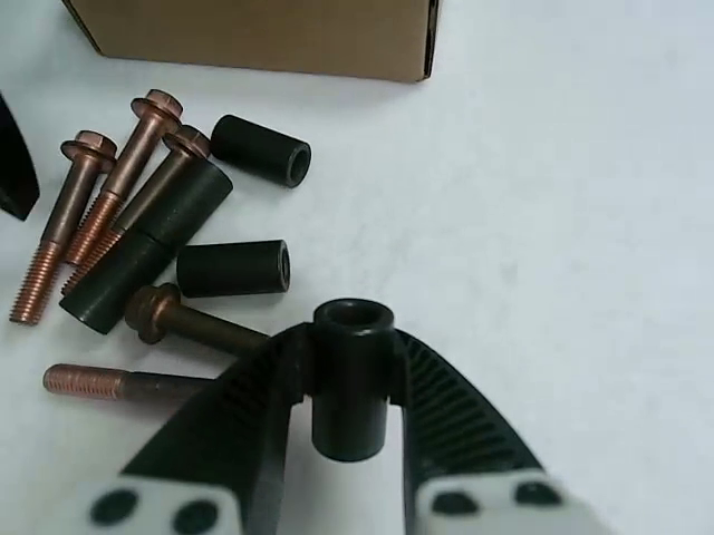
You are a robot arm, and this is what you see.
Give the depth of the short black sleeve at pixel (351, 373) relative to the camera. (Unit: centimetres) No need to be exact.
12
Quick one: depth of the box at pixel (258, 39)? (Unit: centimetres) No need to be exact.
20
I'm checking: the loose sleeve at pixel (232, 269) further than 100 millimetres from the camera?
yes
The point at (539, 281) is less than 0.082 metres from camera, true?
no
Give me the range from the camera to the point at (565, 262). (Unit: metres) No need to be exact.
0.18
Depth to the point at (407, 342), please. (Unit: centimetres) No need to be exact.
12
